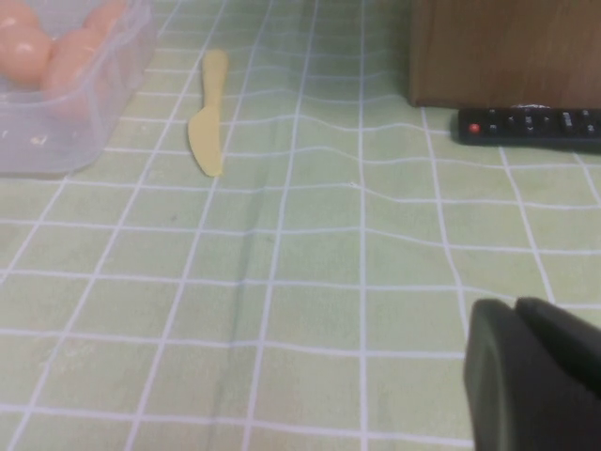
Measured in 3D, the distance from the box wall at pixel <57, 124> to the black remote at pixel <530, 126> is 0.310m.
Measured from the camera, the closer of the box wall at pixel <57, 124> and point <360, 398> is point <360, 398>.
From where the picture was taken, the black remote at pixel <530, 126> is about 0.395m away.
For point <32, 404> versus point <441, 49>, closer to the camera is point <32, 404>.
